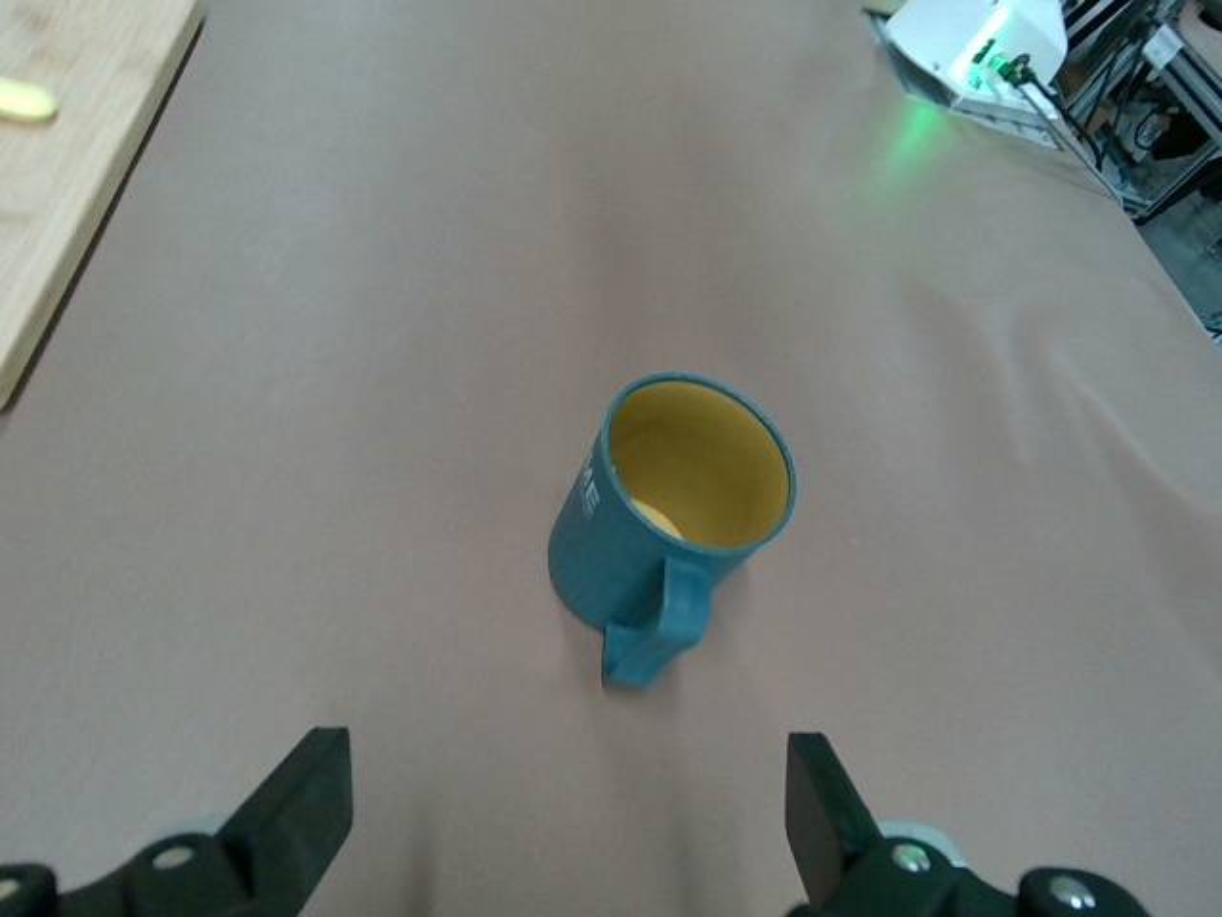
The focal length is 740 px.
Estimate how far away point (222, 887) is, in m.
0.097
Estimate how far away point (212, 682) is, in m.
0.270
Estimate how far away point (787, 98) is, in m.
0.677
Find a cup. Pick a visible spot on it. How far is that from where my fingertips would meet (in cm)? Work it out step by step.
Where the fingertips would meet: pixel (570, 746), depth ≈ 16.4 cm
Cup: pixel (684, 486), depth ≈ 34.1 cm
Ahead = object depth - fingertip depth = 34.1 - 16.4 = 17.7 cm
Right of the fingertips ≈ 4.1 cm
Down from the fingertips ≈ -5.3 cm
Total distance = √(ahead² + right² + down²) = √(17.7² + 4.1² + (-5.3)²) = 18.9 cm
